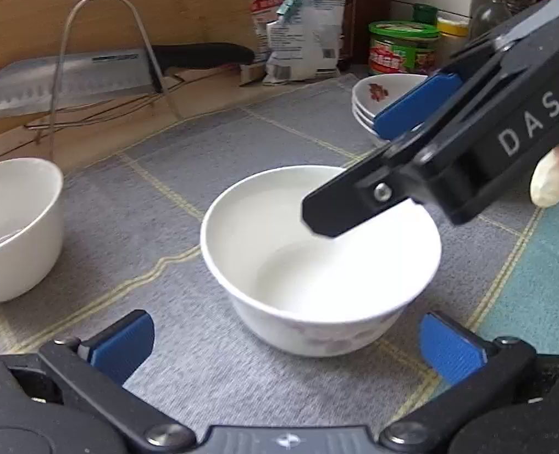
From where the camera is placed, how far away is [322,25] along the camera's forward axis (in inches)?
19.29

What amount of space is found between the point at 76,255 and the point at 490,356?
0.790ft

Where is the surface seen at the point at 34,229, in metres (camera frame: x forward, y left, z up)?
(0.189, 0.129, -0.002)

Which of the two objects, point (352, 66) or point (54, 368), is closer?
point (54, 368)

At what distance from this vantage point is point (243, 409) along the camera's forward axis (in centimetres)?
17.1

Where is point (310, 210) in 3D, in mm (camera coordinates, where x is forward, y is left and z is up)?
(145, -11, 6)

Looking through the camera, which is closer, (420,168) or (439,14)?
(420,168)

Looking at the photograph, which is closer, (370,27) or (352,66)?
(370,27)

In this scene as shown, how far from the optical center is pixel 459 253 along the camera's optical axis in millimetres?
253

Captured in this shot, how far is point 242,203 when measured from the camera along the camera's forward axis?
21.1 cm

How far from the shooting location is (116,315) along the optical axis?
209mm

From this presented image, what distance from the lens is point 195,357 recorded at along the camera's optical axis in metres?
0.192

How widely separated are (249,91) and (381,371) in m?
0.396

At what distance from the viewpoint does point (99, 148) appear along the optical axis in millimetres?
364

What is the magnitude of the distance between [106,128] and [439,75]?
341 mm

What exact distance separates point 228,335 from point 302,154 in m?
0.201

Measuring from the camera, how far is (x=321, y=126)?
40.4cm
